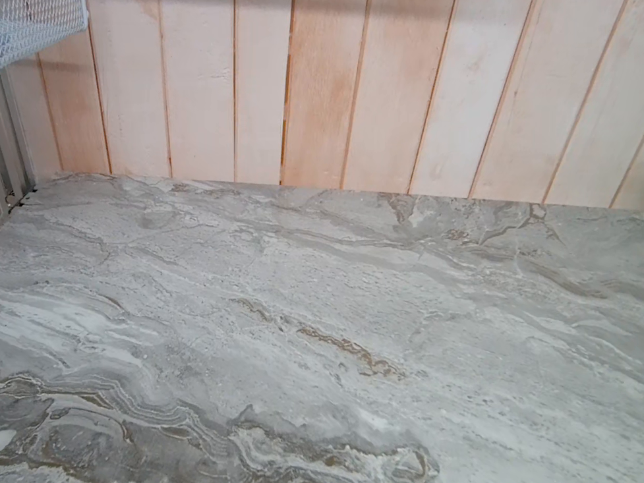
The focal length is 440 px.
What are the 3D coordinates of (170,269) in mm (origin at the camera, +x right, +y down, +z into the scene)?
(-118, 21, 327)

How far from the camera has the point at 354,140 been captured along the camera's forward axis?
1.551 ft

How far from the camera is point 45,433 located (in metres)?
0.20

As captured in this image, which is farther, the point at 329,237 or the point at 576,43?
the point at 576,43

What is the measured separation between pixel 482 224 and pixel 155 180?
0.32 meters

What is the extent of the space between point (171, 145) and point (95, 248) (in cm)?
15.5

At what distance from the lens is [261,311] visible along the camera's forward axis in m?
0.30

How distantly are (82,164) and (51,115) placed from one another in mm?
53

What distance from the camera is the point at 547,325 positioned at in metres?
0.33

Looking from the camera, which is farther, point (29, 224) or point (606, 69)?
point (606, 69)

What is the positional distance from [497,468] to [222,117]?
14.33 inches

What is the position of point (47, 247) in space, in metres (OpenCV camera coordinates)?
(-0.224, 0.004, 0.330)

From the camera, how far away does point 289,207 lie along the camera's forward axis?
1.401 feet

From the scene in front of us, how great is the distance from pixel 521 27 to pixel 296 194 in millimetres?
236

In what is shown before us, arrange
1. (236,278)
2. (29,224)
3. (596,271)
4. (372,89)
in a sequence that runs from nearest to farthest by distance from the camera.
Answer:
(236,278) < (29,224) < (596,271) < (372,89)

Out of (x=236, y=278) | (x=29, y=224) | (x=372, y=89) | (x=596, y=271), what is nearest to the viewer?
(x=236, y=278)

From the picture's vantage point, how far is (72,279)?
0.30 m

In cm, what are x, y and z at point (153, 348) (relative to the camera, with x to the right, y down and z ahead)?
(-10.7, 6.3, 26.2)

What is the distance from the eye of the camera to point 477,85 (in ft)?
1.52

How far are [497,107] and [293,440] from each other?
372 millimetres

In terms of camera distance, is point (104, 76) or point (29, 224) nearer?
point (29, 224)

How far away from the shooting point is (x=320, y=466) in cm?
21.5

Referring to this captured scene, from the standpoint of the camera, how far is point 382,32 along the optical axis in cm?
43.2
